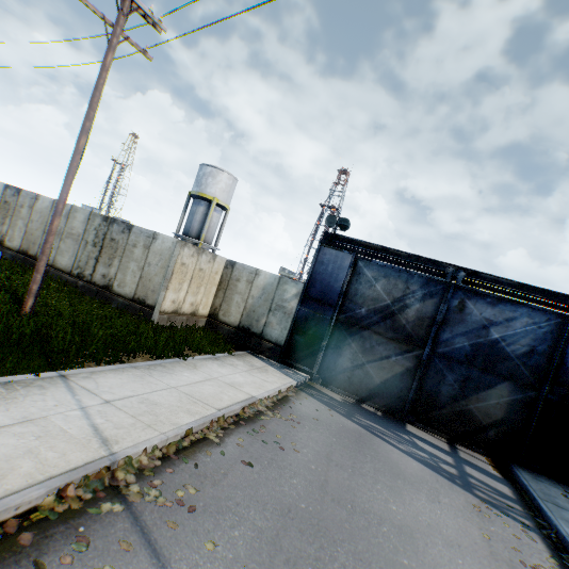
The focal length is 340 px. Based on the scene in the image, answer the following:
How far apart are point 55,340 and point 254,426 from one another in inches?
200

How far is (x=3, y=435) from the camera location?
4.65 m

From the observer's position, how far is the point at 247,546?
4292 mm

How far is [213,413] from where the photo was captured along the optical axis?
7.45 meters

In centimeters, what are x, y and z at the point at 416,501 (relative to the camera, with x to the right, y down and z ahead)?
(276, 456, 687)

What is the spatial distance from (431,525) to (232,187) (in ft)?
113

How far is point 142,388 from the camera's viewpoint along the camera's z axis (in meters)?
7.58

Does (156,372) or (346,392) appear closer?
(156,372)

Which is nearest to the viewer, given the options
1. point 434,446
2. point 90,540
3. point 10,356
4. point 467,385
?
point 90,540

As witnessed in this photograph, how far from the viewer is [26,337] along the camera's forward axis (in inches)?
309

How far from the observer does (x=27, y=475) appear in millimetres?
4066

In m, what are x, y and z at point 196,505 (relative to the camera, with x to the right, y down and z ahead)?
(-1.24, 3.15, 4.74)

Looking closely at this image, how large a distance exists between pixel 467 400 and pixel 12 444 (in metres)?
12.9

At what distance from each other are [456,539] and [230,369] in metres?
7.55

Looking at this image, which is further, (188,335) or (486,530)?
(188,335)

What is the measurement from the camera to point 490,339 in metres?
12.1

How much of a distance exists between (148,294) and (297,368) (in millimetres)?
6769

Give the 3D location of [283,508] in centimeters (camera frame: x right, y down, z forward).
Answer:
(0, 358, 528)

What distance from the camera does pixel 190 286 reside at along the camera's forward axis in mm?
14523

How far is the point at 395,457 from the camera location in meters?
8.89

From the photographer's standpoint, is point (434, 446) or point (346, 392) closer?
point (434, 446)

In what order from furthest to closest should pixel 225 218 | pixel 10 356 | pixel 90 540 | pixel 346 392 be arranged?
1. pixel 225 218
2. pixel 346 392
3. pixel 10 356
4. pixel 90 540

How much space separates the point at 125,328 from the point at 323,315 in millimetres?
7531
